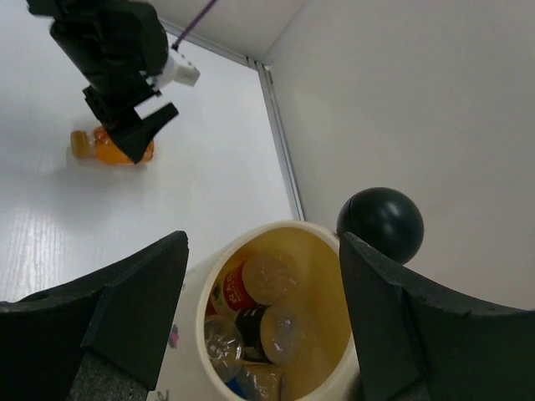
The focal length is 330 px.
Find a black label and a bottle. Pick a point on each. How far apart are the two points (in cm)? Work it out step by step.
Black label: pixel (249, 317), depth ≈ 36.8 cm
Bottle: pixel (266, 279), depth ≈ 34.9 cm
Gap across the image ≈ 5.2 cm
Depth gap = 36.8 - 34.9 = 1.9 cm
Straight-line distance = √(gap across the image² + depth gap²) = √(5.2² + 1.9²) = 5.5 cm
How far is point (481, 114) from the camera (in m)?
0.516
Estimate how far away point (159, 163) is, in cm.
60.6
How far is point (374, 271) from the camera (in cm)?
9.8
